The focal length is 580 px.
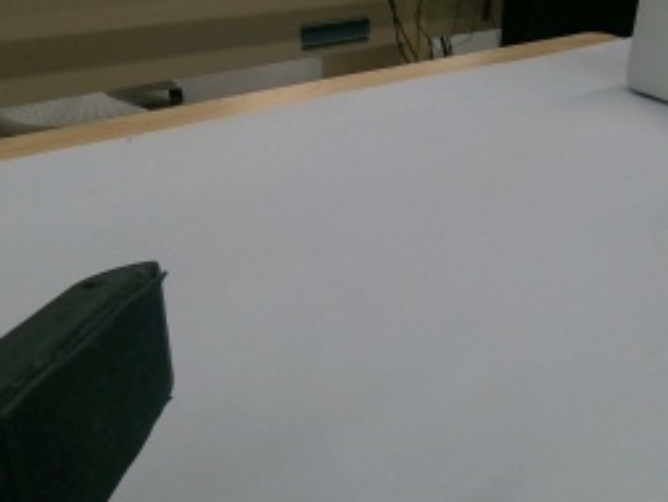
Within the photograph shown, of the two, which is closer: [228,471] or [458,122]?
[228,471]

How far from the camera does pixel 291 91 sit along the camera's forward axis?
20.74 inches

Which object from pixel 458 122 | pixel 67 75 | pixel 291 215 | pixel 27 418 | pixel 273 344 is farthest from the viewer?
pixel 67 75

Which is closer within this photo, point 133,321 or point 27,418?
point 27,418

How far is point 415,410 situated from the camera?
0.195 meters

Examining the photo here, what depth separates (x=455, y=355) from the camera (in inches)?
8.51

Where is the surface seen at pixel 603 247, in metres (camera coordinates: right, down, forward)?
(0.132, -0.002, 0.271)

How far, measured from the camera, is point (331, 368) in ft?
0.700

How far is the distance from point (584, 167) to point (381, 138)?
0.435 ft

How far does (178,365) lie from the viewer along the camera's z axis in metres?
0.218

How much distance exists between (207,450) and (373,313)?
0.086 m

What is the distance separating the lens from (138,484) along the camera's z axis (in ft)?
0.581

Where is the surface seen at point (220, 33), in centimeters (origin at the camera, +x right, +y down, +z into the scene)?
(-27.8, -54.0, 144.1)

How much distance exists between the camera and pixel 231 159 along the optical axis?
366 mm

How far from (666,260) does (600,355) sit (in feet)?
0.274

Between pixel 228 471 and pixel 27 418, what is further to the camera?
pixel 228 471

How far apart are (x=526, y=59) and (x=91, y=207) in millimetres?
415

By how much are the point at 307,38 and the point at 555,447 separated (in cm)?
152.1

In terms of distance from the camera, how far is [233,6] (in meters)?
1.424

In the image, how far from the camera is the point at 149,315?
0.282 ft

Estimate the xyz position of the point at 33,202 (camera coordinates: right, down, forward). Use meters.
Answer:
(-0.164, -0.027, 0.327)

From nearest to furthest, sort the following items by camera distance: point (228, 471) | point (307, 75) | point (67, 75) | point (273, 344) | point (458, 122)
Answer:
point (228, 471) → point (273, 344) → point (458, 122) → point (67, 75) → point (307, 75)

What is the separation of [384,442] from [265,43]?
1.465 meters
